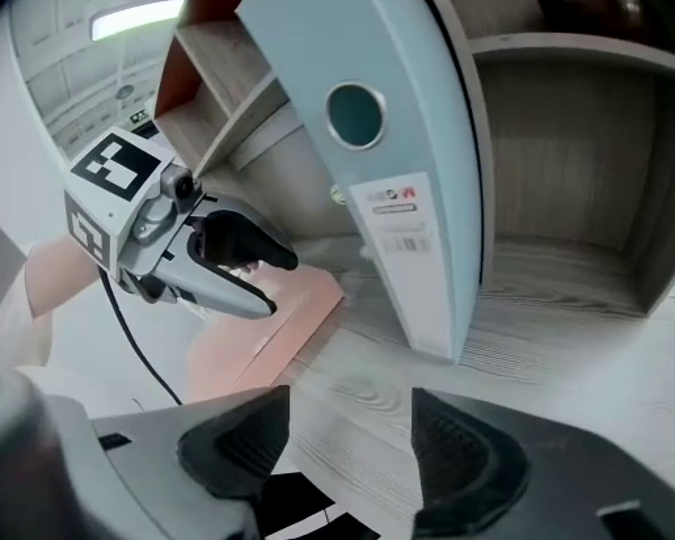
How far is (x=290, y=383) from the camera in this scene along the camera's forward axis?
0.272 m

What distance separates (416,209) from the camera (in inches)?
3.75

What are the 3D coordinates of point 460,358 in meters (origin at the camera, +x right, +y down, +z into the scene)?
(0.144, 0.101, 0.191)

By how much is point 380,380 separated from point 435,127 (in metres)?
0.248

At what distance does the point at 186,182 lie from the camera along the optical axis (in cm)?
14.0

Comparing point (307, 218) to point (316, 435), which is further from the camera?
point (307, 218)

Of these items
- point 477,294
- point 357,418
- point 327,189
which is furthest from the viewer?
point 327,189

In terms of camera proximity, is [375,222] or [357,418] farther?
[357,418]

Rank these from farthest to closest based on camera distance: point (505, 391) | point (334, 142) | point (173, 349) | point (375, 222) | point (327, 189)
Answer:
point (173, 349)
point (327, 189)
point (505, 391)
point (375, 222)
point (334, 142)

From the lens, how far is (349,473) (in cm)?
14.8

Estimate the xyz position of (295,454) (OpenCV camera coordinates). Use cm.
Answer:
(-5.7, 23.0, 18.6)

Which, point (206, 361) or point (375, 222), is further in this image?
point (206, 361)

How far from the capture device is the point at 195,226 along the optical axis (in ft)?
0.508

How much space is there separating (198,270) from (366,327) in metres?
0.231

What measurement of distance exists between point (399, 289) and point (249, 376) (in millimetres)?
260

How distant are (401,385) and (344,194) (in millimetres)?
213

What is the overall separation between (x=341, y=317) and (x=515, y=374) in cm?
25.9

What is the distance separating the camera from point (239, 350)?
0.968 ft

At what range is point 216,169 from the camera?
50.4cm

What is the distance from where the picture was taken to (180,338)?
552mm

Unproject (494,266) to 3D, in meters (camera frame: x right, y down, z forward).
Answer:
(0.242, -0.010, 0.254)

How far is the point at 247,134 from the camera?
39.2cm

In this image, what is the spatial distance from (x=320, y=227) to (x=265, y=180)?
0.215 metres
